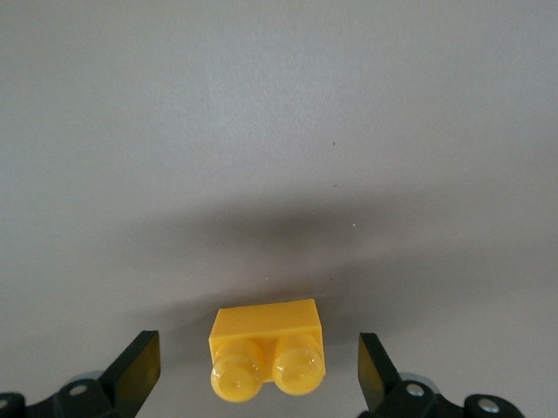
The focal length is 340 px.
quick check: point column 402, row 113 or point column 418, row 401 closer to cam? Answer in a sentence. Answer: Measured from the camera, the closer of point column 402, row 113 and point column 418, row 401 is point column 418, row 401.
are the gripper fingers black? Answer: yes, they look black
Is point column 191, row 161 more than 4 inches from where the picture was taken? Answer: yes
At what distance from the camera does point column 201, row 165 appear? Tell me briefly. Answer: The scene depth at point column 201, row 165 is 8.0 inches.
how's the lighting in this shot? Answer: it's fairly dim and soft, with a blurry shadow on the surface and a faint bright patch toward the top.
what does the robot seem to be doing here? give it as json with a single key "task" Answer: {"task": "picking up or placing a toy brick"}
